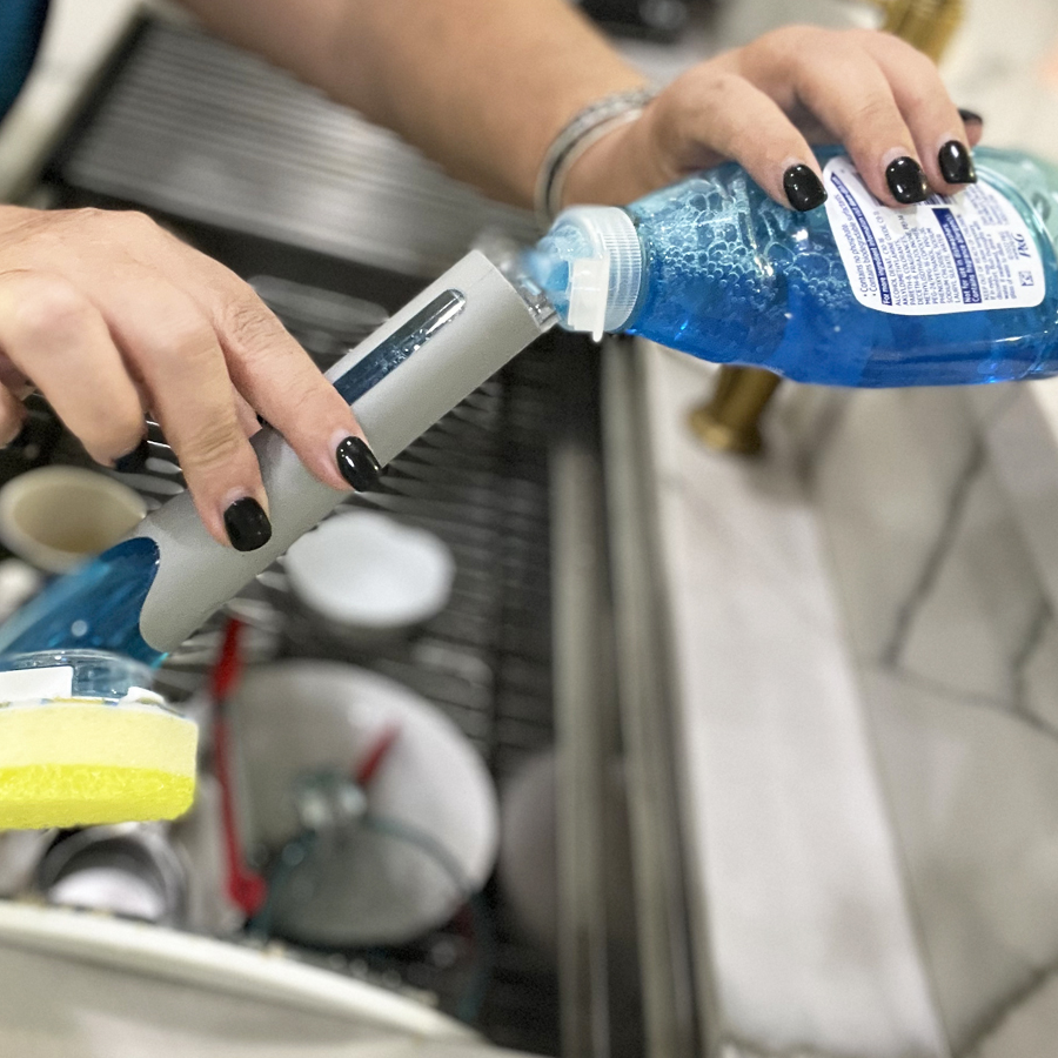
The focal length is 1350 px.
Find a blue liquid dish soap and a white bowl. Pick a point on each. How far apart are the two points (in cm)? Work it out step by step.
Blue liquid dish soap: pixel (845, 275), depth ~ 36.6 cm
White bowl: pixel (397, 792), depth ~ 67.0 cm
Gap in the image plane ~ 24.1 cm
Depth gap = 67.0 - 36.6 = 30.4 cm
Distance = sqrt(gap in the image plane**2 + depth gap**2) = sqrt(24.1**2 + 30.4**2) = 38.8 cm
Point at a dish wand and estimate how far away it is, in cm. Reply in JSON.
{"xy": [140, 614], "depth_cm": 35.6}
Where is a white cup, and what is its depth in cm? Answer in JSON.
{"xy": [62, 515], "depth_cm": 63.2}
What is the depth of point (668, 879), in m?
0.55
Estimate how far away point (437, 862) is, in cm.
64.2
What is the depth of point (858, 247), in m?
0.36
